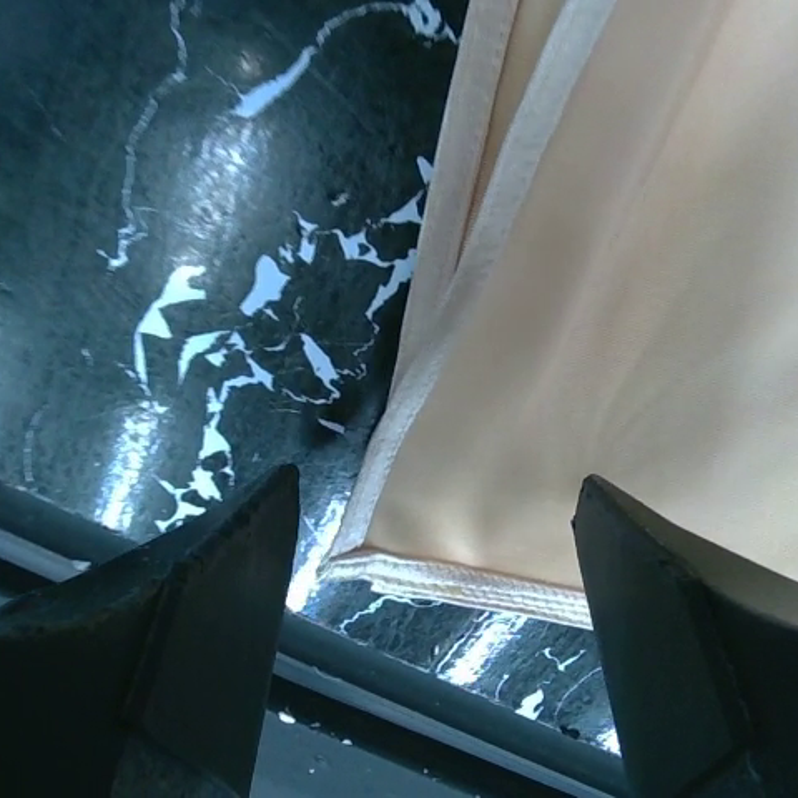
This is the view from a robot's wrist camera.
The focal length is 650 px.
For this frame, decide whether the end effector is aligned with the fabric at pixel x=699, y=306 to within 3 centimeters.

no

